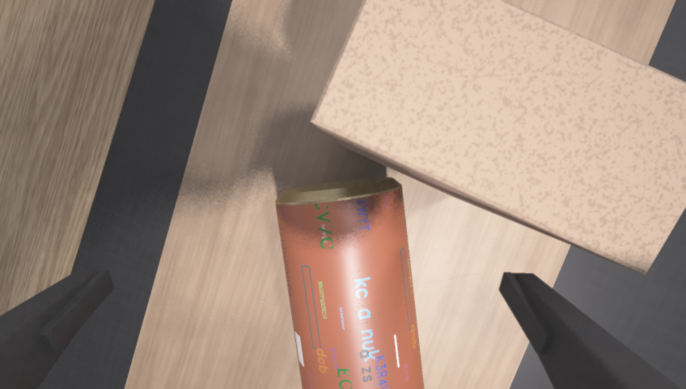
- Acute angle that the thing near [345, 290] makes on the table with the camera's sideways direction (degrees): 83
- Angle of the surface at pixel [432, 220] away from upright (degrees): 90
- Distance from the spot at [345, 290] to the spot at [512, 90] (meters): 0.109
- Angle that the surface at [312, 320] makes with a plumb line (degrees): 59
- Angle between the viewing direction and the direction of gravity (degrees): 7
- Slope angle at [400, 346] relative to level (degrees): 42
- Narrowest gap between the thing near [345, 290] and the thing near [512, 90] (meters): 0.004
